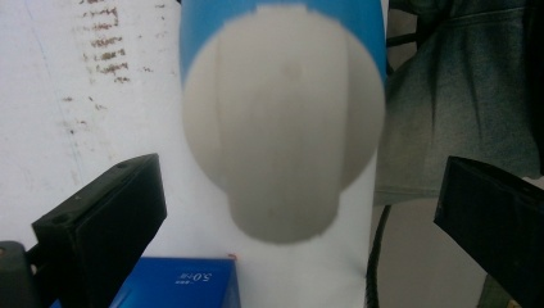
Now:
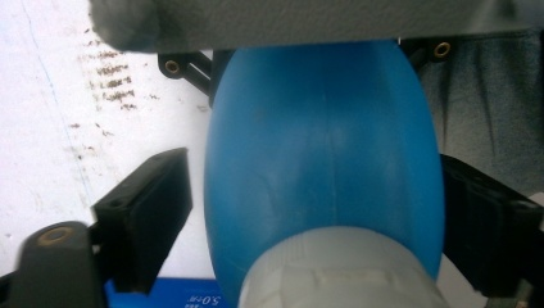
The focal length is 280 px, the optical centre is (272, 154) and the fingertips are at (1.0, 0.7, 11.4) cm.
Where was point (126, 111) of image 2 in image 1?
[119, 84]
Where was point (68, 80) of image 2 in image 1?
[62, 52]
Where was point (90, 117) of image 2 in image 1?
[83, 90]
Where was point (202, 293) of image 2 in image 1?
[192, 270]
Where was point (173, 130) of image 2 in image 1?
[166, 103]
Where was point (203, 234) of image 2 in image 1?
[194, 211]
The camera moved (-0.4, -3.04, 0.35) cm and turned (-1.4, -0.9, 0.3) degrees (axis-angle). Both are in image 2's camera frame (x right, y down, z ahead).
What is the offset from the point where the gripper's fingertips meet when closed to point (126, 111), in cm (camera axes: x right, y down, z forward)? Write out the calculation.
In image 1: (119, 84)
Lens distortion: small
Corrected for the turn = (119, 84) rotated by (1.4, 0.9, -0.3) degrees = (123, 78)
Parallax in y = 78 - 111 = -33 px
Pixels from centre = 78 - 154 = -76 px
Depth = (focal length · move down - pixels from centre · move ahead) / parallax = (280 · (-3.04) - (-76) · 0.35) / (-33) = (-851.2 - (-26.6)) / (-33) = -824.6 / (-33) = 25.0 cm
Right of the camera ≈ -13.2 cm
Down from the camera ≈ -3.9 cm
From the fingertips = (right, down, depth) - fingertips = (-13.2, -3.9, 25.0) - (1.0, 0.7, 11.4) = (-14.2, -4.6, 13.6) cm
Is that point where the fingertips would close? no
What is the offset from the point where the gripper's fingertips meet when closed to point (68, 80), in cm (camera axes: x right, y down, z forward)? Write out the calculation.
In image 1: (62, 52)
Lens distortion: small
Corrected for the turn = (62, 52) rotated by (1.4, 0.9, -0.3) degrees = (66, 47)
Parallax in y = 47 - 80 = -33 px
Pixels from centre = 47 - 154 = -107 px
Depth = (focal length · move down - pixels from centre · move ahead) / parallax = (280 · (-3.04) - (-107) · 0.35) / (-33) = (-851.2 - (-37.45)) / (-33) = -813.75 / (-33) = 24.7 cm
Right of the camera ≈ -18.2 cm
Down from the camera ≈ -6.6 cm
From the fingertips = (right, down, depth) - fingertips = (-18.2, -6.6, 24.7) - (1.0, 0.7, 11.4) = (-19.2, -7.3, 13.3) cm
Is that point where the fingertips would close? no
